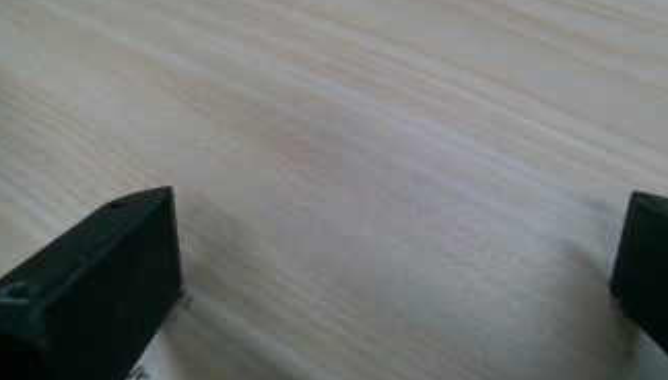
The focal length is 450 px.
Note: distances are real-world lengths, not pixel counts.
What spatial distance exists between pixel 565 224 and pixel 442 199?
3.1cm

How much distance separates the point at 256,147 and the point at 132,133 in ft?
0.112

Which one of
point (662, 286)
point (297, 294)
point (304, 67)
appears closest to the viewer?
point (662, 286)

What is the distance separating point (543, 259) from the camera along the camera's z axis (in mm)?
105

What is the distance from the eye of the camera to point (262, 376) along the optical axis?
0.325 feet

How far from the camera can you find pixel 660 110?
0.118 metres

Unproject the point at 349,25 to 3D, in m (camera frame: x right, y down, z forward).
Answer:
(0.005, -0.049, 0.132)

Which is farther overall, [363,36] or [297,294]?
[363,36]

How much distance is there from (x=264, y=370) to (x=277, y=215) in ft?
0.115

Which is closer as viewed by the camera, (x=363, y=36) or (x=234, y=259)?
(x=234, y=259)

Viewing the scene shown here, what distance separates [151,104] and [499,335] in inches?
4.20

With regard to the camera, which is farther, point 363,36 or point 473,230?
point 363,36

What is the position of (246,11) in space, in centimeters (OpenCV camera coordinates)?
(-2.7, -5.5, 13.6)

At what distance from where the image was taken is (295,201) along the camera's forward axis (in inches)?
4.45

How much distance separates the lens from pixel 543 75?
0.123 metres

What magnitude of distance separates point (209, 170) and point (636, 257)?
9.6 cm

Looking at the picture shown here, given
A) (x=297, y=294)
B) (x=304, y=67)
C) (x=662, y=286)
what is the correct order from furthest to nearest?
(x=304, y=67), (x=297, y=294), (x=662, y=286)

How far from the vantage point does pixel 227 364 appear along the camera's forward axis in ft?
0.329

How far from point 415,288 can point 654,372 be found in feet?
0.177

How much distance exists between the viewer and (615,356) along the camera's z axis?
9.7 cm

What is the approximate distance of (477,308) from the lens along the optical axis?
102mm

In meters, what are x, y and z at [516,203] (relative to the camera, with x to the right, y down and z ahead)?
(0.046, 0.003, 0.110)

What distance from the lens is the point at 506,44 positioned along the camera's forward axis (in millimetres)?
128
